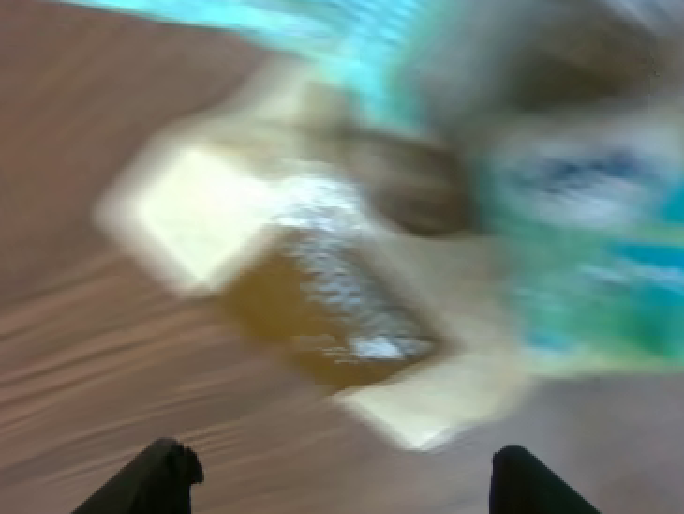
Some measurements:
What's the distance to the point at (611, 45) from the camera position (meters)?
0.178 m
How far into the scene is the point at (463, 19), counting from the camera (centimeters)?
17.9 cm
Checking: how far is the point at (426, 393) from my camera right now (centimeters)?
24.0 cm
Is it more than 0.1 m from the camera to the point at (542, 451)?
yes
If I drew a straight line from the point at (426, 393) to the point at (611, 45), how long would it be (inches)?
5.5 in
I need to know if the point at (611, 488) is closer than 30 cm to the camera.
yes
